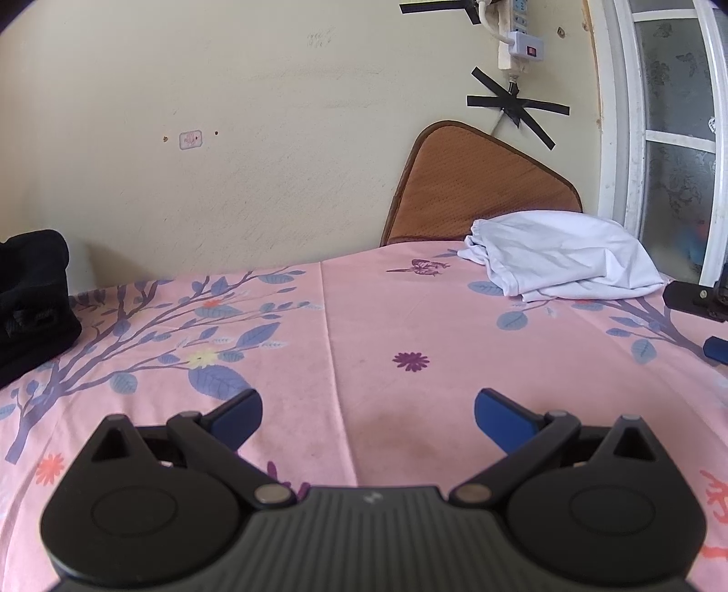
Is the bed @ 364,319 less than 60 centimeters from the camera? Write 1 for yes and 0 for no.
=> 1
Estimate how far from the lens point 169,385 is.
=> The depth is 24.2 centimeters.
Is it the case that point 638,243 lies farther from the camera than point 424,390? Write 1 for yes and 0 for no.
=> 1
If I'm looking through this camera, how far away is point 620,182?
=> The camera is 55.0 centimeters from point 620,182.
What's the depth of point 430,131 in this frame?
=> I'd estimate 46.9 centimeters.
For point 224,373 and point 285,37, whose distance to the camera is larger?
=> Point 285,37 is the farther one.
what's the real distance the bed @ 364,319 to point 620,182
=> Estimated: 65.6 centimeters.
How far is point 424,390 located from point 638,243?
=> Approximately 36.2 centimeters.
